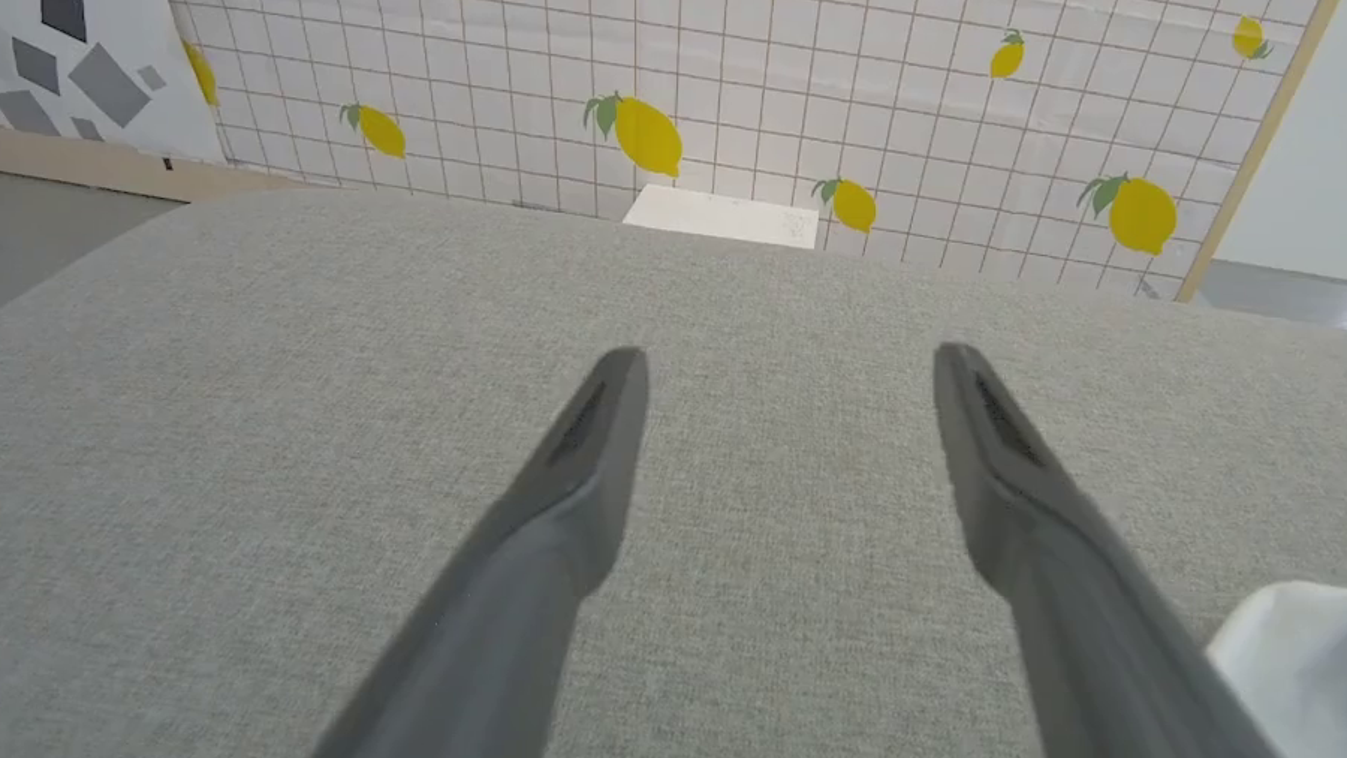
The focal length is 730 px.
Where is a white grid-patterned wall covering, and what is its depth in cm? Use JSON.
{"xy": [807, 20], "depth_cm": 78.8}
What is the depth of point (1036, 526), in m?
0.08
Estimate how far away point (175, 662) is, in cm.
17.4
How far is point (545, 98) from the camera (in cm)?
87.8
